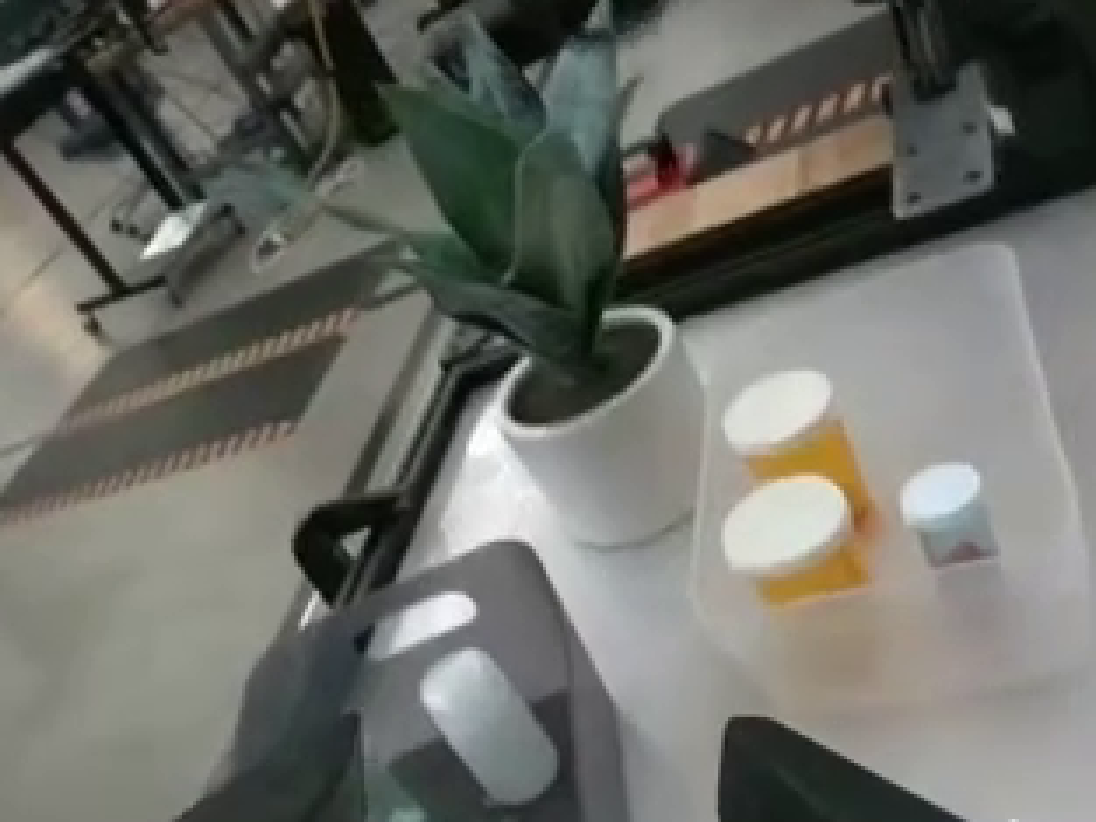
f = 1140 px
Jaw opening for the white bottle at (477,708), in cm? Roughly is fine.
approx. 3cm
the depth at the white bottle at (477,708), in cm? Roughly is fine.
approx. 43cm
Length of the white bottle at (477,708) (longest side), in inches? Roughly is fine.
approx. 3in
